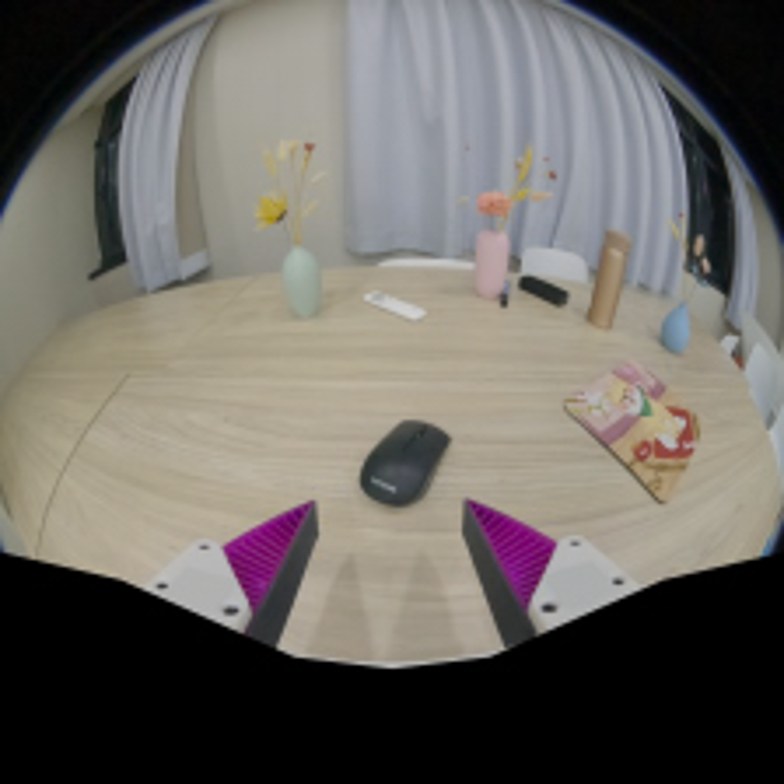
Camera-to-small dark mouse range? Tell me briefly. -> About 25.7cm.
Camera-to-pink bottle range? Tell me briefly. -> About 57.4cm.
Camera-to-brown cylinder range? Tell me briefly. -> About 47.5cm.
